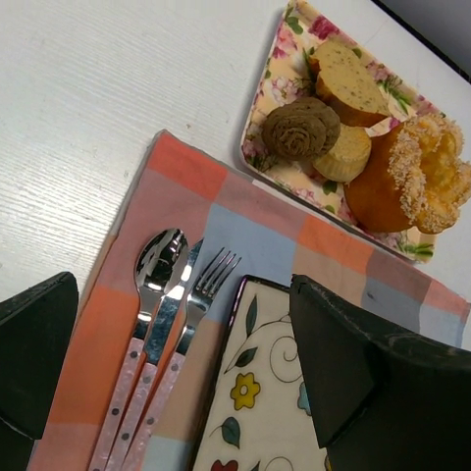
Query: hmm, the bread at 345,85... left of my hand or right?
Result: Right
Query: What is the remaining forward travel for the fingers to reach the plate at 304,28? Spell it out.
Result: Thirty-eight centimetres
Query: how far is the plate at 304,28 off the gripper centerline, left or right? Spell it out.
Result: Thirteen centimetres right
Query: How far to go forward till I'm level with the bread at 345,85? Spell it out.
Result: Twenty-nine centimetres
